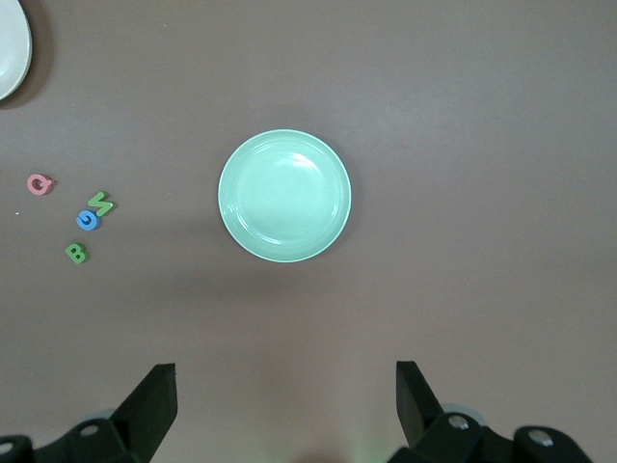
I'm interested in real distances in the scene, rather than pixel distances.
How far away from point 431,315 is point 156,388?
0.547m

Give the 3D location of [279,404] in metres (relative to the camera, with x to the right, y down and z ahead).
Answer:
(-0.055, 0.299, 0.648)

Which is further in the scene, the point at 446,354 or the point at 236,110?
the point at 446,354

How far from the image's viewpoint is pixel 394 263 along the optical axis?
595 mm

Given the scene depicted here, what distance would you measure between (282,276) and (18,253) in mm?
440

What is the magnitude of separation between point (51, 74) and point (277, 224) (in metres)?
0.408

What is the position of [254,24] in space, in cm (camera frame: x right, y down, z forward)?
(-8.2, -30.2, 53.7)

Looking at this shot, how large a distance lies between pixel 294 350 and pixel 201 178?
0.320 meters

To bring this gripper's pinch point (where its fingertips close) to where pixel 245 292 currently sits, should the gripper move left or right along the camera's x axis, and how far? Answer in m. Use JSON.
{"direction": "left", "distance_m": 0.096}

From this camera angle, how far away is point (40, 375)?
0.652m

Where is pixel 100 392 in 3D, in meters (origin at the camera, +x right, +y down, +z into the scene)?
(-0.372, 0.281, 0.654)

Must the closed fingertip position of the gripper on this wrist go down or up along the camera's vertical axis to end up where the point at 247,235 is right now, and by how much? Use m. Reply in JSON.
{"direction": "up", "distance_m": 0.055}

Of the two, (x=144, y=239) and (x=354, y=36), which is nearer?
(x=354, y=36)

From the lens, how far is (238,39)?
541mm

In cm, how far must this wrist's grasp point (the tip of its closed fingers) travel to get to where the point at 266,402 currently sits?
54.3

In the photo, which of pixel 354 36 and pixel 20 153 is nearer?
pixel 354 36

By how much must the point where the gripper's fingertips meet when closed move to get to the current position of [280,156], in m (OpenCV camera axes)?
(-0.036, -0.175, 0.402)

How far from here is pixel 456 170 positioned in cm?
56.6

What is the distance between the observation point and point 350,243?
59.2 cm

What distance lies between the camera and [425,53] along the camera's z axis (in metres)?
0.536

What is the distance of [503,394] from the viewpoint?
631 mm

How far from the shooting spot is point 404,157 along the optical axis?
565 millimetres

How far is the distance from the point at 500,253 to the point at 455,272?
0.250 feet

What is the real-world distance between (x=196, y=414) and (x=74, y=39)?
0.635 metres

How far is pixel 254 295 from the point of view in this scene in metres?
0.612
